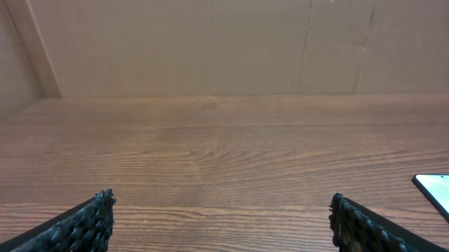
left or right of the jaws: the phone That's right.
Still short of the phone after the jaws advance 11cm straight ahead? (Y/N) Y
